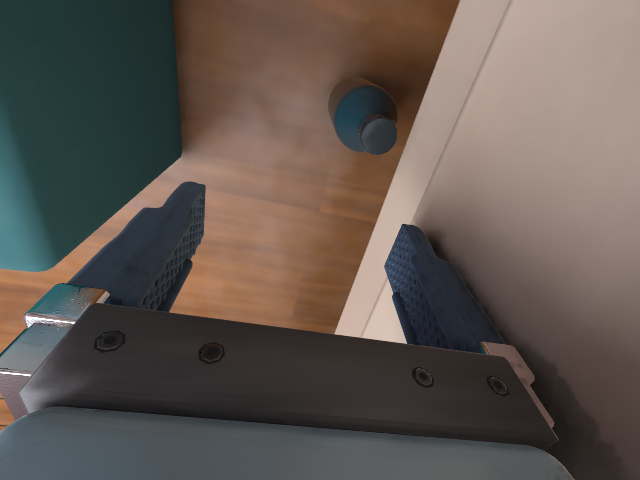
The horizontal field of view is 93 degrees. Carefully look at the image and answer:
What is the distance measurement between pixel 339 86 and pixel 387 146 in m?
0.15

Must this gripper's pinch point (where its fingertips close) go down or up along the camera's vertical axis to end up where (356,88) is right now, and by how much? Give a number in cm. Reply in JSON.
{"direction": "up", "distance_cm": 14.6}

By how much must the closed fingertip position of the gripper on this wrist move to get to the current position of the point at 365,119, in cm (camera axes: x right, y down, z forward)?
(4.9, -10.1, 11.7)

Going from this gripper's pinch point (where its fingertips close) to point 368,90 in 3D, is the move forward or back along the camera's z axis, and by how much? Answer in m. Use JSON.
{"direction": "forward", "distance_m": 0.147}

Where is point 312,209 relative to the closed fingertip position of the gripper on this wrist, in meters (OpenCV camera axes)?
(-0.004, -0.044, 0.346)

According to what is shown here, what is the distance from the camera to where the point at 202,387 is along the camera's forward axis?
5.2 centimetres

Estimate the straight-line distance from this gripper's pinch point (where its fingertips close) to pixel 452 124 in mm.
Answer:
119

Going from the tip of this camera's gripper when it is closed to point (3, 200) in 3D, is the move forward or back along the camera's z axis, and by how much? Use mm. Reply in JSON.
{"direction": "forward", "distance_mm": 26}

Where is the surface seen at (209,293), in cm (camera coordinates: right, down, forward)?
(-21.2, 10.2, 58.6)

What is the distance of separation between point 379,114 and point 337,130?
0.208 feet

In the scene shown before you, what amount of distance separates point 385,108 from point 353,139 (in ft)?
0.14

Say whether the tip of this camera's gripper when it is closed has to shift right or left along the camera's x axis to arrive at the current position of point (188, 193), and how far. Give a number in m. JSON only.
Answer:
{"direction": "left", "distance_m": 0.046}

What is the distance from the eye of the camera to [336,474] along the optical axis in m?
0.04

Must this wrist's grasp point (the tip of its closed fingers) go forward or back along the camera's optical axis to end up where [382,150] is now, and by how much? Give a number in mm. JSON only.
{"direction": "forward", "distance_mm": 118}

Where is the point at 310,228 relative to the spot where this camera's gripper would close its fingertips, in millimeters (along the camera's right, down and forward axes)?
(-8, -14, 365)

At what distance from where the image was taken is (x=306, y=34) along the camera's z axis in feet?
1.23

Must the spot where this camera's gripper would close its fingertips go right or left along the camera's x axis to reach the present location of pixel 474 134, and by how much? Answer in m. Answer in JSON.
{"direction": "right", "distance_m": 0.075}

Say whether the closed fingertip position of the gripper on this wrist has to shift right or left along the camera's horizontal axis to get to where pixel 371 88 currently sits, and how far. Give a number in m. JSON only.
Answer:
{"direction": "right", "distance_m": 0.059}

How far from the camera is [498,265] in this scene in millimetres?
105

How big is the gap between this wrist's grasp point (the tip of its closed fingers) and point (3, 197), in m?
0.18
